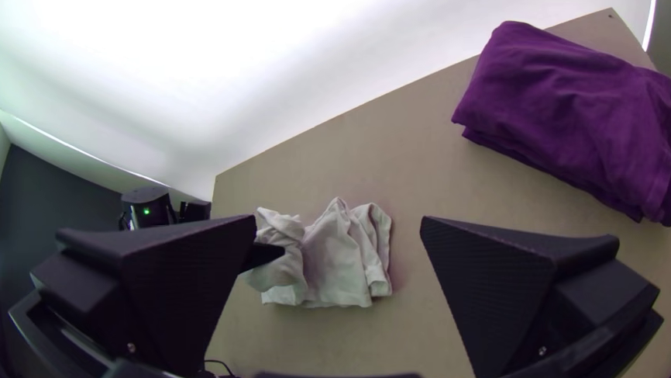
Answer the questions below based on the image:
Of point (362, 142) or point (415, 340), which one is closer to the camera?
point (415, 340)

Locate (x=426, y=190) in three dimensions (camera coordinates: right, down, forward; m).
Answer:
(0.135, 0.004, 0.380)

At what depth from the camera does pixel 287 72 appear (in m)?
0.52

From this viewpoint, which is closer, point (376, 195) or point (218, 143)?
point (376, 195)

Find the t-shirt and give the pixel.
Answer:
(335,260)

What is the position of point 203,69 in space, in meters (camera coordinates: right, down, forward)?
(-0.293, -0.252, 0.489)

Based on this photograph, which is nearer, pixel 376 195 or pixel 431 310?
pixel 431 310

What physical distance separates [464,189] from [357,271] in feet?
0.63

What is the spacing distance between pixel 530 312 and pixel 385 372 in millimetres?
393

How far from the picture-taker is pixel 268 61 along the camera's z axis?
1.586 feet

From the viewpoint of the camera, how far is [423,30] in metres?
0.40

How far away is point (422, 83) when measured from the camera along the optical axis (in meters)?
0.42

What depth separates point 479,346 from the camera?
0.215 feet

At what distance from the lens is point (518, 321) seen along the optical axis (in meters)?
0.05

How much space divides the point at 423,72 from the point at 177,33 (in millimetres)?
515

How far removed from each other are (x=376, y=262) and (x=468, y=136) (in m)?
0.22

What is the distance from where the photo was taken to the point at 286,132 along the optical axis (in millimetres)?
736

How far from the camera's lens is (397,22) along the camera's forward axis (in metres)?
0.39
